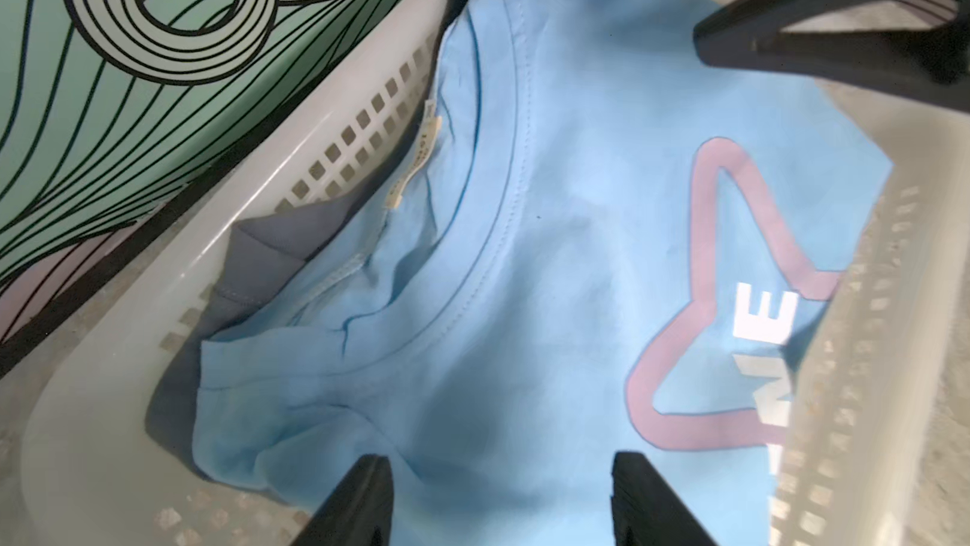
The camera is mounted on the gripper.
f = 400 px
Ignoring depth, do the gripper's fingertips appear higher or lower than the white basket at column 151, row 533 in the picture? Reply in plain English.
The gripper's fingertips are higher in the picture.
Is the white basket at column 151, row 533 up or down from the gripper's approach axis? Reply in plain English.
In the gripper frame, the vertical direction toward the white basket at column 151, row 533 is down.
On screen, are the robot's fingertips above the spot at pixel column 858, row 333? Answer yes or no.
No.
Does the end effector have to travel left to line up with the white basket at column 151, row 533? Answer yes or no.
yes
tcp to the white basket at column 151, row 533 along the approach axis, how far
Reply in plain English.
Ignoring sideways offset, the white basket at column 151, row 533 is ahead of the fingertips along the tool axis by 13 millimetres.
